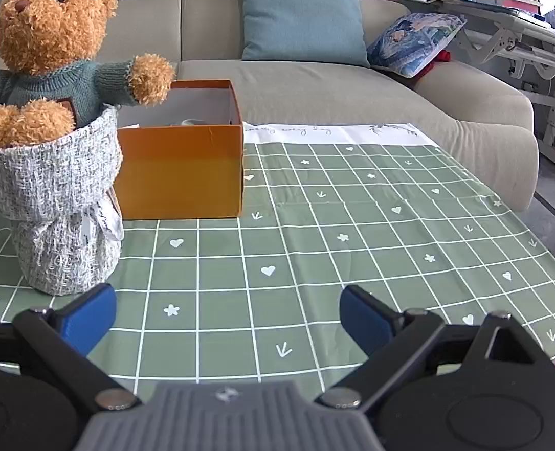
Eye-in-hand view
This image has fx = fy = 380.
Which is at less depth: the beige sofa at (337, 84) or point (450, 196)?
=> point (450, 196)
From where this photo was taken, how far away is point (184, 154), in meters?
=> about 0.393 meters
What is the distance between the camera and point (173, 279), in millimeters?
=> about 359 millimeters
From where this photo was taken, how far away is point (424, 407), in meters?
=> about 0.061 meters
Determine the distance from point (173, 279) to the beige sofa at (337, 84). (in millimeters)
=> about 783 millimeters
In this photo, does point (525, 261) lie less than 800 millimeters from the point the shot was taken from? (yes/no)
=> yes
